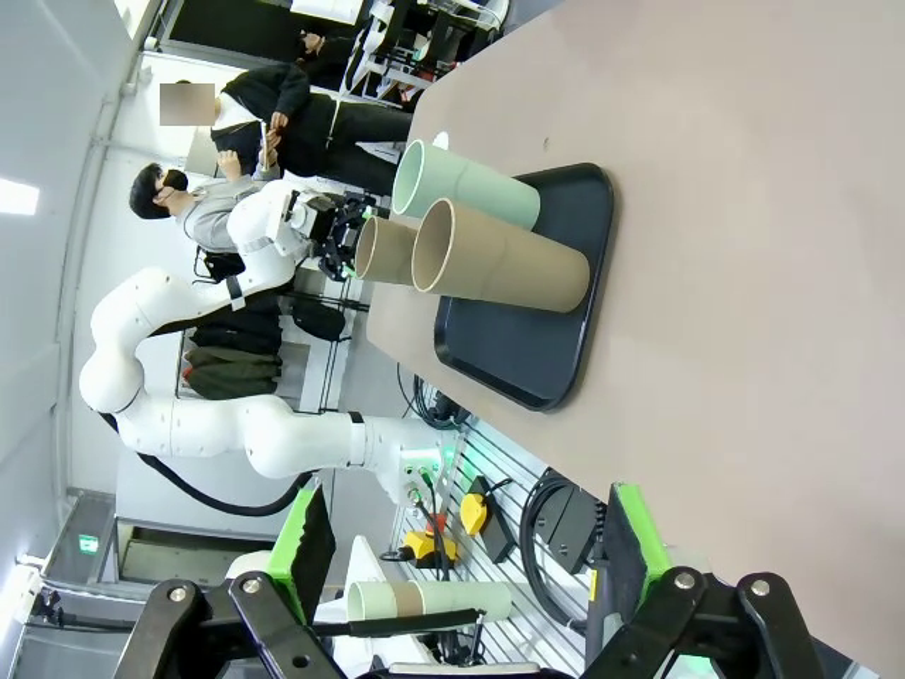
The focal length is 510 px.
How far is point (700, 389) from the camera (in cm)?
36.0
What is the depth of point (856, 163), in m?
0.248
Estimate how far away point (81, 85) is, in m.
2.431
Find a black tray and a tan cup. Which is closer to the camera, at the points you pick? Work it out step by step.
Black tray: at (523, 352), depth ≈ 57.9 cm
Tan cup: at (473, 255), depth ≈ 42.3 cm
Depths: 42.3 < 57.9
Closer: tan cup
